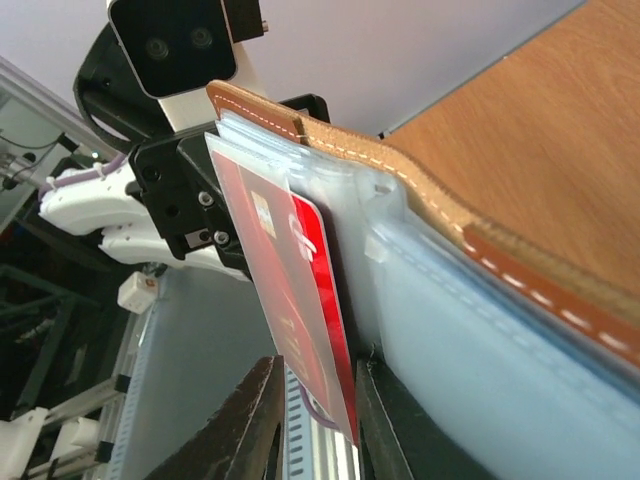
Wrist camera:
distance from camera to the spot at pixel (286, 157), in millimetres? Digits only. 82
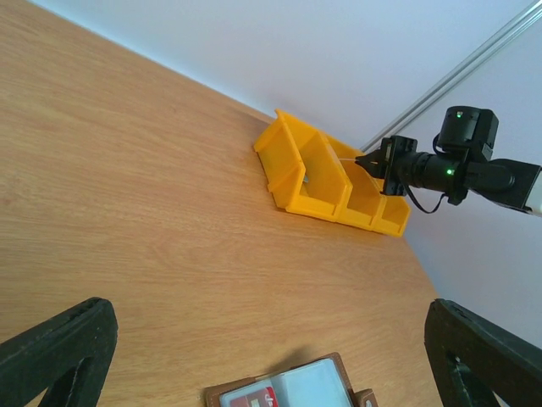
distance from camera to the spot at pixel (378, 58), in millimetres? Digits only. 734
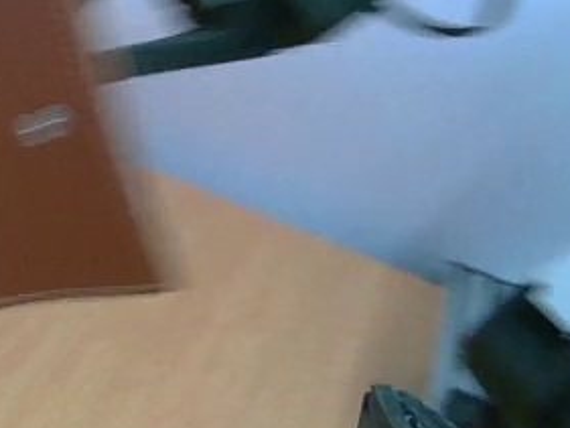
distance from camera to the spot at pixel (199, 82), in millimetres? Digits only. 810
